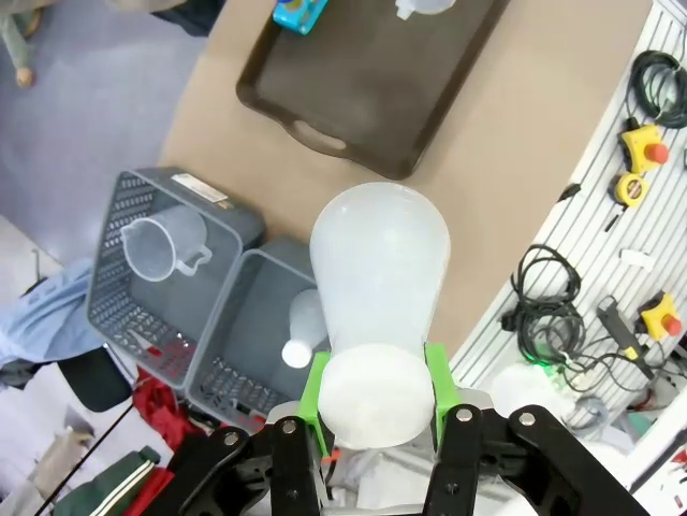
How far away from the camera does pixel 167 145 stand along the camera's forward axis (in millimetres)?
585

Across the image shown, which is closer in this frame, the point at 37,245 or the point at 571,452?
the point at 571,452

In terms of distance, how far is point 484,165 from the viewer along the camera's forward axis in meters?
0.53

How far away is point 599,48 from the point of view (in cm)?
44.2

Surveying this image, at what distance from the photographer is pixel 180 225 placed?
1.772 feet

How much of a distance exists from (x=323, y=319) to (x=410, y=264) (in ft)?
1.38

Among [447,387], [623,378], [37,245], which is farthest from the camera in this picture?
[37,245]

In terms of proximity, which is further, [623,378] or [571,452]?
[623,378]

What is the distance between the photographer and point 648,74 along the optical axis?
1.727 ft

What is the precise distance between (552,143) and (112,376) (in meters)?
1.78

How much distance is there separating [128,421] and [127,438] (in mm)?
160

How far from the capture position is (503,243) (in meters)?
0.57

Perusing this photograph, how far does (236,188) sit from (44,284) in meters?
1.30

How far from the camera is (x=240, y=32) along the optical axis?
20.03 inches

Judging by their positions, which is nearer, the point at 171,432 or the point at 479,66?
the point at 479,66

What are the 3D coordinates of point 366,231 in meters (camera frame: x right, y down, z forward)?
(0.009, -0.015, 0.183)

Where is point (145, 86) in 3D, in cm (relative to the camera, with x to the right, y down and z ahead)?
(-89.3, -78.8, 144.7)

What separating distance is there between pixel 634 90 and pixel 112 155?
196.0 centimetres

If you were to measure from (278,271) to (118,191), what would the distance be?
11.12 inches

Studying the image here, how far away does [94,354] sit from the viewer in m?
1.45

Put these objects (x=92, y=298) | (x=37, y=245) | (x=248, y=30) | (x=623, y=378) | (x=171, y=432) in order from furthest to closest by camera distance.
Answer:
(x=37, y=245), (x=171, y=432), (x=623, y=378), (x=92, y=298), (x=248, y=30)

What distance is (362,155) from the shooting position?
540 millimetres

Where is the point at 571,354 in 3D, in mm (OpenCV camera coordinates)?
(460, 184, 693)
